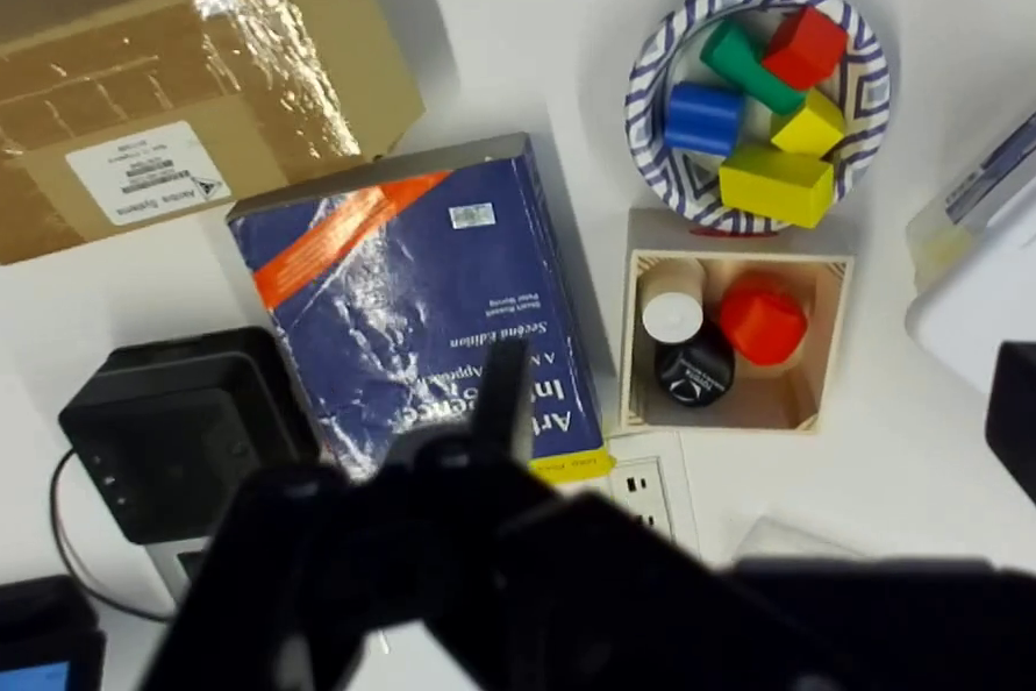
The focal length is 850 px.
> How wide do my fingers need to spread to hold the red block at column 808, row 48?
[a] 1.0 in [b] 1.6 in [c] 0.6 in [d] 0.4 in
b
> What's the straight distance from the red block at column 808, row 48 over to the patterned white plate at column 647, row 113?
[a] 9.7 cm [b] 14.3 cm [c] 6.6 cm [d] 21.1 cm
a
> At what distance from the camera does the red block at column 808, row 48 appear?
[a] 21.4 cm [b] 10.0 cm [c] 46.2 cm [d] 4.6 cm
c
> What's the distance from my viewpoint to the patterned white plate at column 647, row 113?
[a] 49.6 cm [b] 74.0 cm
a
